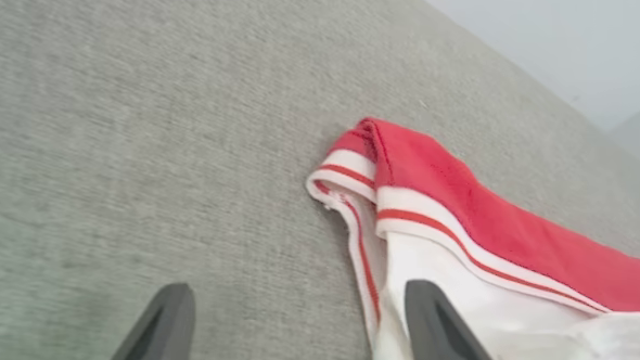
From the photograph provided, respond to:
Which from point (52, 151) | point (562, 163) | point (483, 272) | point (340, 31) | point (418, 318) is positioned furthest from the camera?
point (562, 163)

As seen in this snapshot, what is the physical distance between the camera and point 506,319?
19.7cm

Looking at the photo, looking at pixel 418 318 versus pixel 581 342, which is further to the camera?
pixel 581 342

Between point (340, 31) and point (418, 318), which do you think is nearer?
point (418, 318)

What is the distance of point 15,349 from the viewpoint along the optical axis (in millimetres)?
114

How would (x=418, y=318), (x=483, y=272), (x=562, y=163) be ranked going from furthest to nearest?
(x=562, y=163)
(x=483, y=272)
(x=418, y=318)

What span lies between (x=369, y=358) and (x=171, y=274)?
7.0 centimetres

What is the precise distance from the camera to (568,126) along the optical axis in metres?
0.409

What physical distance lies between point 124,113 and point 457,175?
4.99 inches

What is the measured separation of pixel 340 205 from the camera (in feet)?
0.623

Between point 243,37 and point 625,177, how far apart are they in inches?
13.43

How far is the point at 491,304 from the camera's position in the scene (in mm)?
198

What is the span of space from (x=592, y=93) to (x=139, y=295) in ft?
2.588

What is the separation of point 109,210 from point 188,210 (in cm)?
2.3

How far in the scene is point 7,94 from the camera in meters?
0.144

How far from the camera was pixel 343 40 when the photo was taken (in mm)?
265

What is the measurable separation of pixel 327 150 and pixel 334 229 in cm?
3.6

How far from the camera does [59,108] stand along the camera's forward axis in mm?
151

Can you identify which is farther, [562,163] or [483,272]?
[562,163]

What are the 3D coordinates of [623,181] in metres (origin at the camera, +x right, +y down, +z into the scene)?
(0.231, 0.001, 0.410)

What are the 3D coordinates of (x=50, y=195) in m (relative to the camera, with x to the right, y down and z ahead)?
(-0.070, 0.004, 0.136)

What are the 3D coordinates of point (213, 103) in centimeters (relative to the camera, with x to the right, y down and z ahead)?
(-3.7, -2.7, 18.8)

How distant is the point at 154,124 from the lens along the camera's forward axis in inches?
6.62
